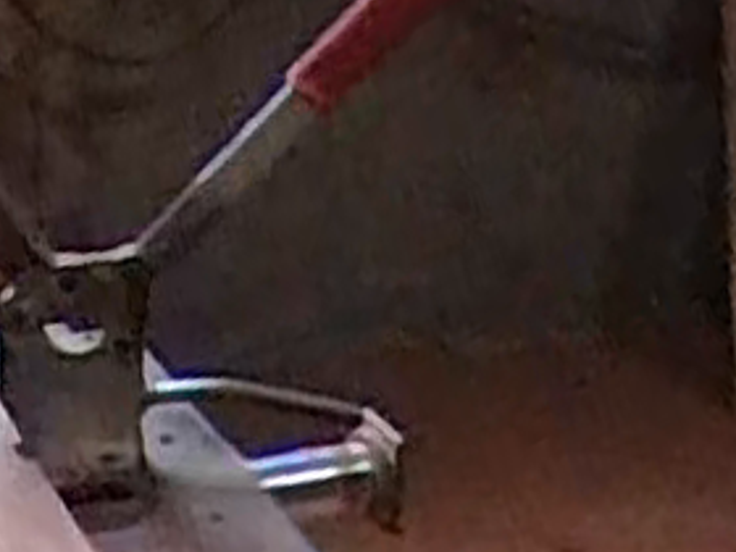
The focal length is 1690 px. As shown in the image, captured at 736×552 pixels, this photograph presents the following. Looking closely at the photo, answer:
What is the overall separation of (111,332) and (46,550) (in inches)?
6.42

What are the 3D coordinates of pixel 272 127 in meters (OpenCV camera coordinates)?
(-0.042, -0.065, 0.739)

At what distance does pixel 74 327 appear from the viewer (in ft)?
2.582

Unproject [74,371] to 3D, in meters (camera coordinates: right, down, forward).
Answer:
(-0.140, 0.046, 0.801)

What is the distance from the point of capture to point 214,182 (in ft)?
2.412

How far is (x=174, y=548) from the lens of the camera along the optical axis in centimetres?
72.5

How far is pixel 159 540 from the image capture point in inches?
28.78

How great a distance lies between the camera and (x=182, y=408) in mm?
820

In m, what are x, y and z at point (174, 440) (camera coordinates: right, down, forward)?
(-0.095, 0.081, 0.823)

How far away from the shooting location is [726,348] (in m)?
2.438

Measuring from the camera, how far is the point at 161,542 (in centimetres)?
72.8

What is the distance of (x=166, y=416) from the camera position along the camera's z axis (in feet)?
2.669

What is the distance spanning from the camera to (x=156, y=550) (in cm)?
72.0
